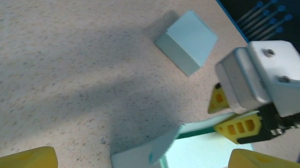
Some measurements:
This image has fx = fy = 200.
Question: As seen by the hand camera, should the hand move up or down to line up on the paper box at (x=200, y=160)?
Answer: Down, in its own frame.

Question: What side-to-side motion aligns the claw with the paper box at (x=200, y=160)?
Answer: 5.8 cm to the right, approximately.

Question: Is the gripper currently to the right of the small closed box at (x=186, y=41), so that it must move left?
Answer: no

